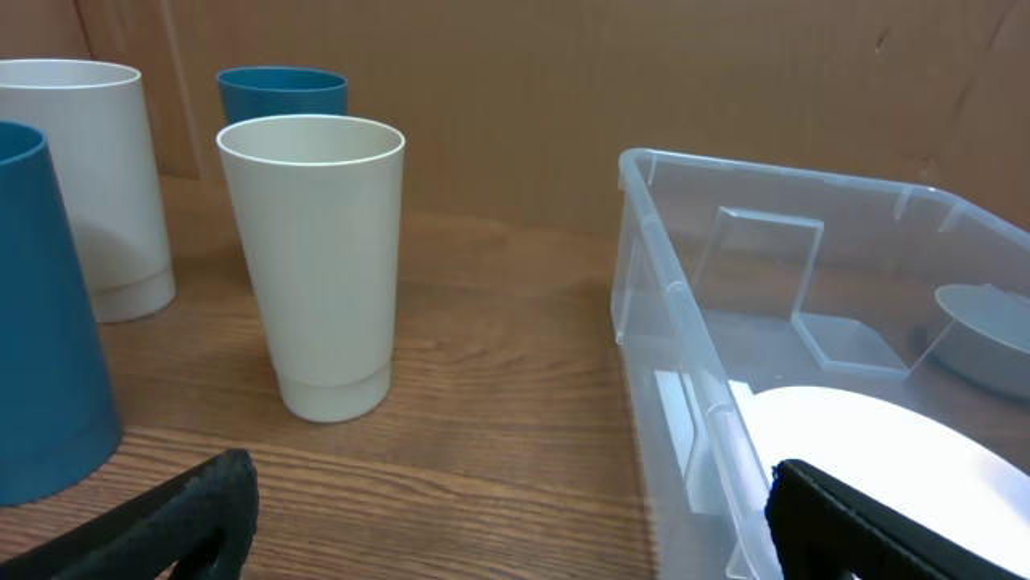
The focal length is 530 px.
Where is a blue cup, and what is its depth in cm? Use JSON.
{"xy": [251, 97], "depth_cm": 34.5}
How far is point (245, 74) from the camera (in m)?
0.386
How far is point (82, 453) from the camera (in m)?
0.266
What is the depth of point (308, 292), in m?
0.264
